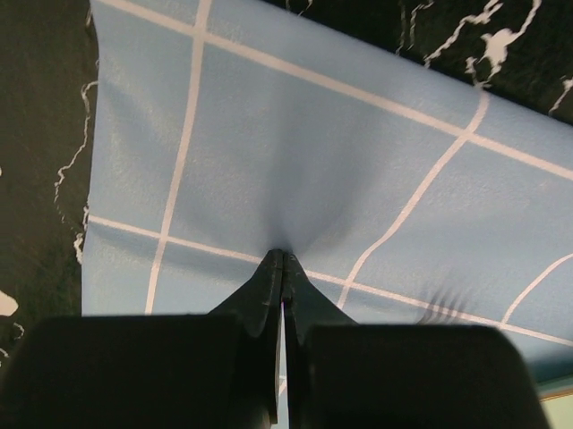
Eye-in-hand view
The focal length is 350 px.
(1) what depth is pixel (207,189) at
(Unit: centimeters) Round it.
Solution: 13 cm
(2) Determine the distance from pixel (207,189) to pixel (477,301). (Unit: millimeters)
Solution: 133 mm
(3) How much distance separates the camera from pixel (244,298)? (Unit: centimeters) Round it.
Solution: 9 cm
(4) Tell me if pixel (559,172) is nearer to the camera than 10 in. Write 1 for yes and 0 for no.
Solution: 1
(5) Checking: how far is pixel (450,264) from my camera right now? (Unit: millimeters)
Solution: 149 mm
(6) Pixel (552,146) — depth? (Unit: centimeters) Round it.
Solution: 12 cm
